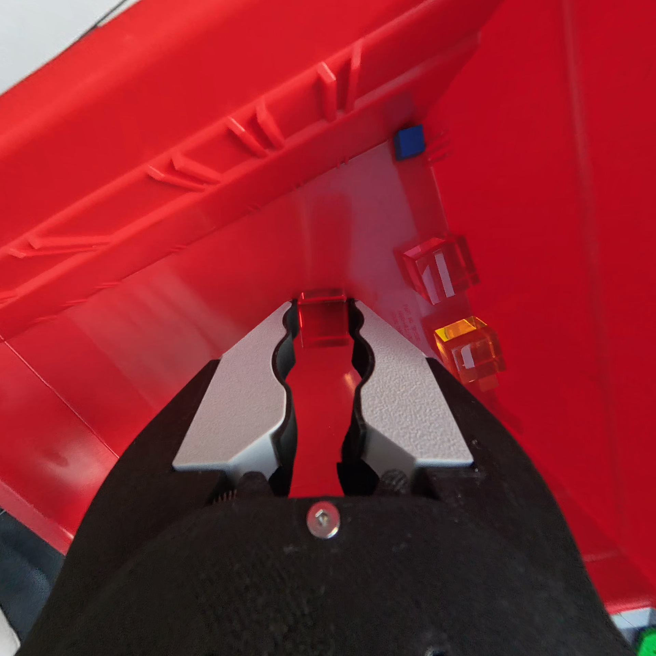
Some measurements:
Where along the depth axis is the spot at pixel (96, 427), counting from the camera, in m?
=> ~0.191 metres.
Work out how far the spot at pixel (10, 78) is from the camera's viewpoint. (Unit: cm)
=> ~12.2 centimetres.
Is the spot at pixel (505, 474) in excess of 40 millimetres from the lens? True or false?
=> True.
